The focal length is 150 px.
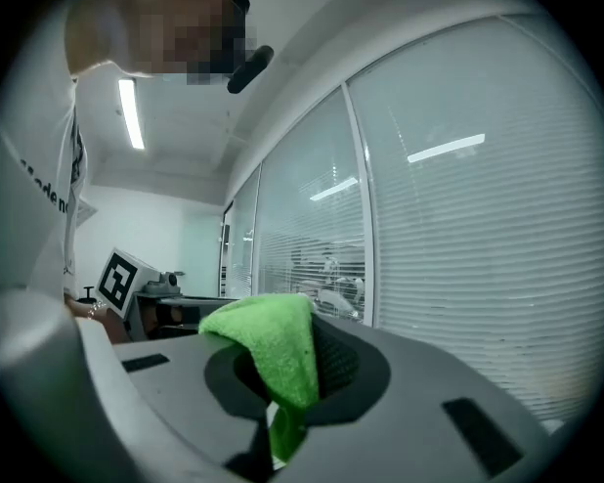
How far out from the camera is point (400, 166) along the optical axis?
429mm

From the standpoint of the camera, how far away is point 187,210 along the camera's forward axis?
249.4 centimetres

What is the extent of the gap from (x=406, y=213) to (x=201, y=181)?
361.7 centimetres

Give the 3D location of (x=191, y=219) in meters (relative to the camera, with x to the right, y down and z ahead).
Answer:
(-2.222, -0.443, 2.536)

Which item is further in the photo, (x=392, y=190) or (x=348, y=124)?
(x=348, y=124)

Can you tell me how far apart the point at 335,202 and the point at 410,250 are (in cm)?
37.3

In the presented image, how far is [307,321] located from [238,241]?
5.932 ft

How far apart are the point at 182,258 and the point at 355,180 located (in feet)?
10.325

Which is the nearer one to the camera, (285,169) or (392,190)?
(392,190)

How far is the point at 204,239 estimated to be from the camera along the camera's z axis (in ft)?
8.799

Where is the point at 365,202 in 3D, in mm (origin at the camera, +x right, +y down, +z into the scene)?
(237, -145, 522)

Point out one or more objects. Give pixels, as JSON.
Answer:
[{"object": "cloth", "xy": [274, 342]}]

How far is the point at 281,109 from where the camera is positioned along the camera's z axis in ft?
4.105

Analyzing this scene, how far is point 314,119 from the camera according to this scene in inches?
32.92

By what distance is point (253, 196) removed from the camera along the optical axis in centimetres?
149.6

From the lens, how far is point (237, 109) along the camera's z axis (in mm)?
1703

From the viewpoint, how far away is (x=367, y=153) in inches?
20.93
